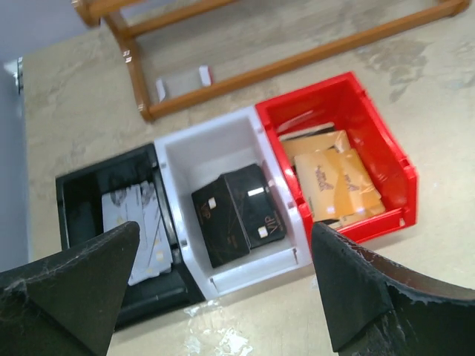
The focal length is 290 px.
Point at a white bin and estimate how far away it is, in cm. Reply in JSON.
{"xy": [221, 144], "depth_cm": 36.6}
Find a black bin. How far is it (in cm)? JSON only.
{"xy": [172, 291], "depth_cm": 30.2}
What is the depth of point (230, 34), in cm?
47.1
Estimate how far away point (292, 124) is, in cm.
37.1
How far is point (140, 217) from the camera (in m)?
0.360
